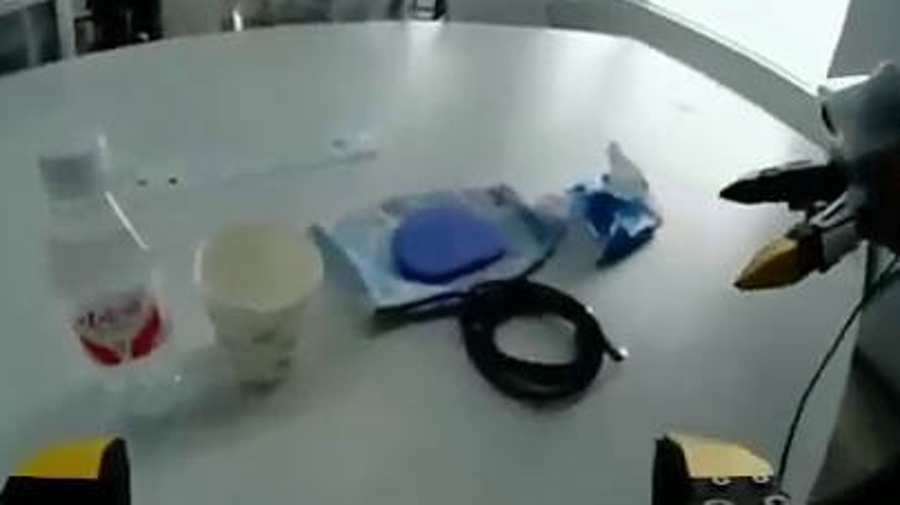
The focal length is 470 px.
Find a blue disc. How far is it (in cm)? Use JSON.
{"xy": [443, 245], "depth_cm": 39.3}
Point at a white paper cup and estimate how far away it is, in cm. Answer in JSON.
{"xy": [261, 270], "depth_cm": 26.8}
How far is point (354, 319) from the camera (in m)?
0.34
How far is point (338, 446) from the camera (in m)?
0.26
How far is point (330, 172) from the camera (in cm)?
48.2
